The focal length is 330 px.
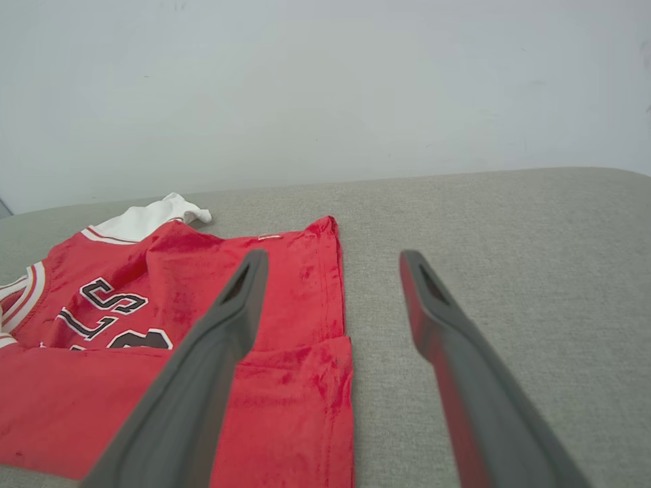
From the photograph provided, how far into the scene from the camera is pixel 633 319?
0.234 meters

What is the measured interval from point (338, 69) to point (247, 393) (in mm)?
495

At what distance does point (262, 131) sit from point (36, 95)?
45.7 cm

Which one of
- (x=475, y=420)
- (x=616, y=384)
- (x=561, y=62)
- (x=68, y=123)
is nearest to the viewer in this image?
(x=475, y=420)

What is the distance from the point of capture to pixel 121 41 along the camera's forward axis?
547mm

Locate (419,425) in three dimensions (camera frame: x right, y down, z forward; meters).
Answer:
(0.058, 0.111, 0.201)

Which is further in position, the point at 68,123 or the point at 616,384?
the point at 68,123

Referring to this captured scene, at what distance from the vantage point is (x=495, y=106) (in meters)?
0.533

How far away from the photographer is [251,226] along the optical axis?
40.3cm

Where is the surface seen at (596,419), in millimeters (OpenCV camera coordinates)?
(161, 105, 190)

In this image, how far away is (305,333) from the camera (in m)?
0.258

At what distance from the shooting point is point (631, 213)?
0.331m

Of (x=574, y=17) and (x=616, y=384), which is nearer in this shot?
(x=616, y=384)

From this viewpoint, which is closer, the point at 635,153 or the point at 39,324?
the point at 39,324

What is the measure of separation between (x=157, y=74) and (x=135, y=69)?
0.040 meters

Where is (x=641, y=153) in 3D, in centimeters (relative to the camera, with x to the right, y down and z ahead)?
(54.3, -15.6, 54.1)

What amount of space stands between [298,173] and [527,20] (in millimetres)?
436

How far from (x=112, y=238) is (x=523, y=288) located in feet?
1.477

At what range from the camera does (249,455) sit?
198 millimetres

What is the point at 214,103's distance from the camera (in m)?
0.591

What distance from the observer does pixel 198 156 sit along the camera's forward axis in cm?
66.2

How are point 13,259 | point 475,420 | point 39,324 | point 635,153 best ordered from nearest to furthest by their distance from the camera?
point 475,420 → point 39,324 → point 13,259 → point 635,153

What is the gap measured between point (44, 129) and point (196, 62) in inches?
15.59
